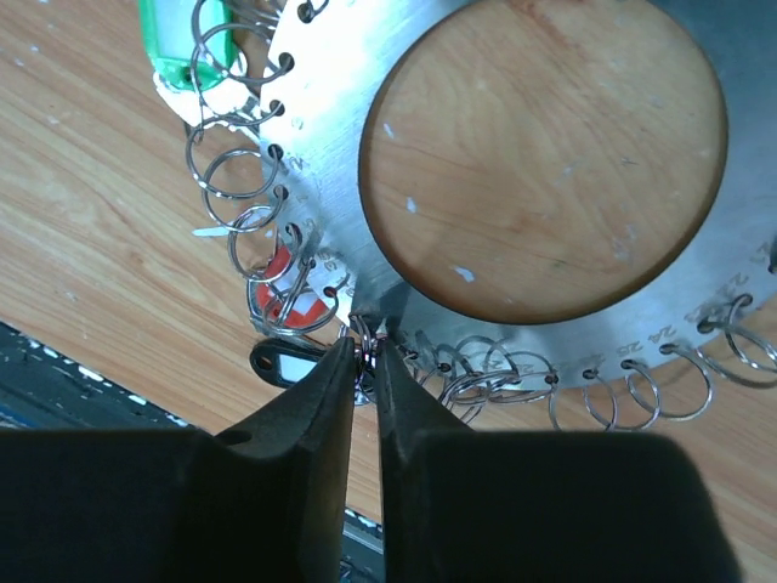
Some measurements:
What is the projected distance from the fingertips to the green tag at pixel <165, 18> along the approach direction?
Around 0.039 meters forward.
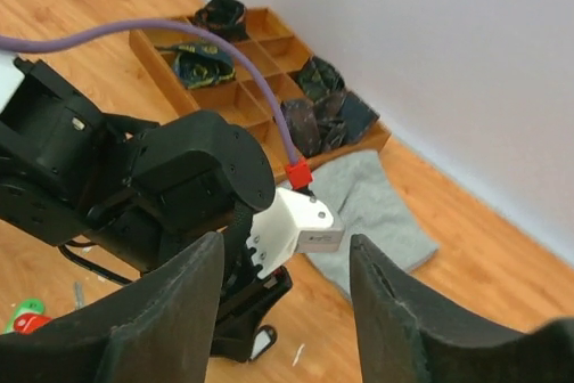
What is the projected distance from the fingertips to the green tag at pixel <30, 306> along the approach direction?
Around 0.102 meters forward.
